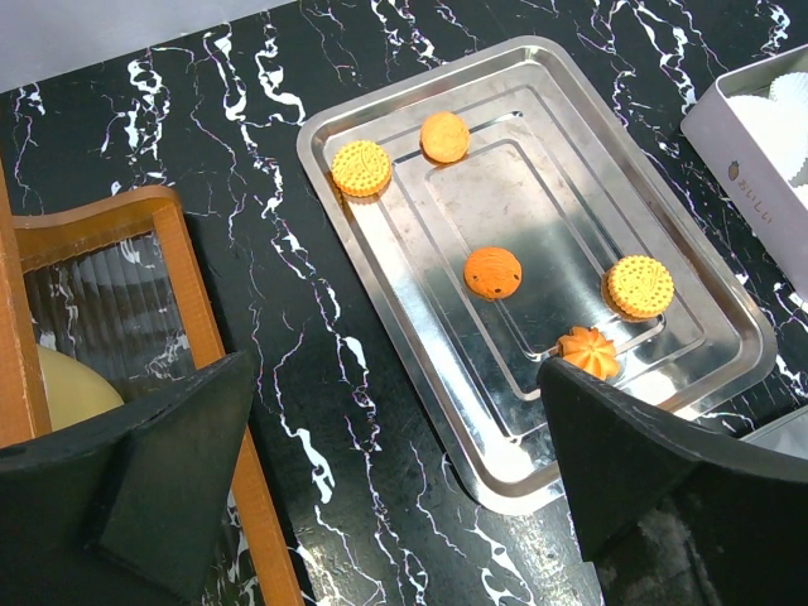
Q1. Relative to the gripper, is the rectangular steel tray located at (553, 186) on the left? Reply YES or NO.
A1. NO

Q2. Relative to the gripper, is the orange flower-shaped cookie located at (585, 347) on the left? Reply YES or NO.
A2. NO

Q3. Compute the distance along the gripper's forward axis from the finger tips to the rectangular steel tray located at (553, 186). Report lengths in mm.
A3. 260 mm ahead.

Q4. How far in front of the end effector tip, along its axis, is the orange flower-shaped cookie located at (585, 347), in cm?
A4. Roughly 12.5 cm.

